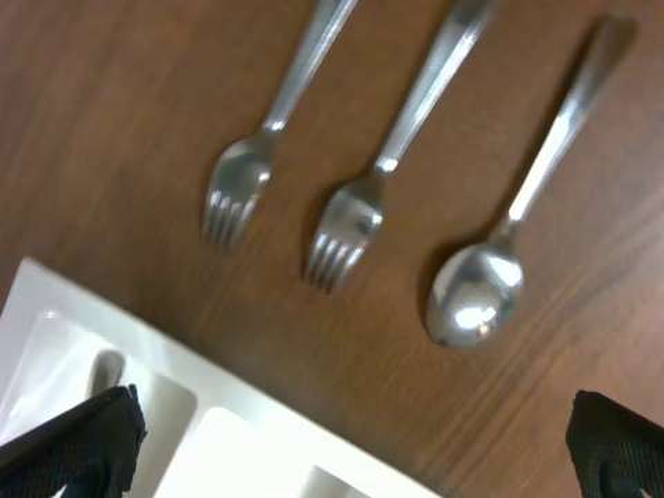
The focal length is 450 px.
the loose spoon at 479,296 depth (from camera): 9.3 in
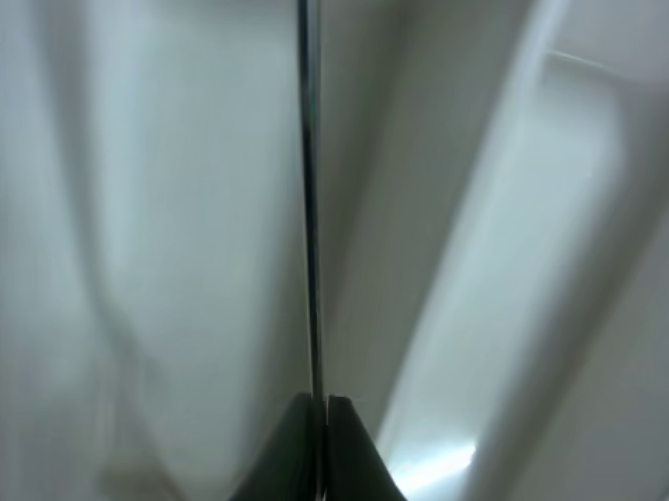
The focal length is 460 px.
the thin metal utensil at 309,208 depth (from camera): 5.8 in
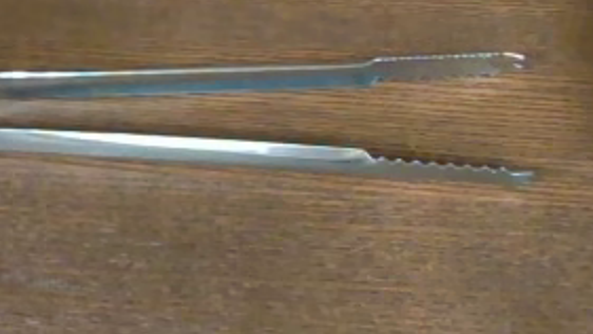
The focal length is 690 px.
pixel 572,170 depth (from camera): 7.9 in
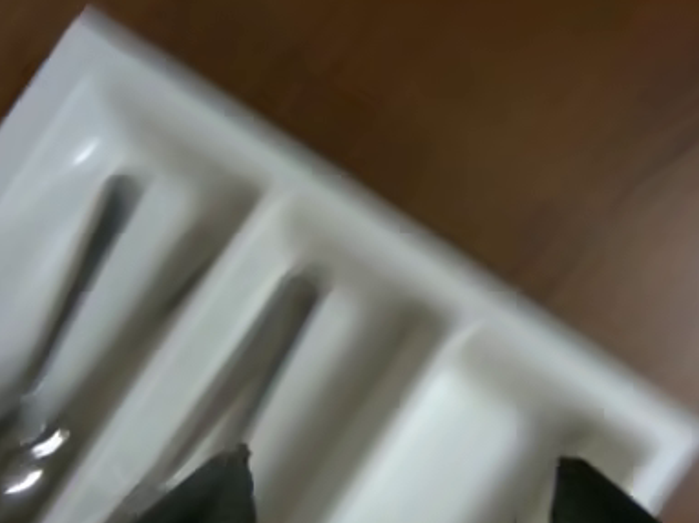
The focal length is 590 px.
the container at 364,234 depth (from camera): 10.2 in
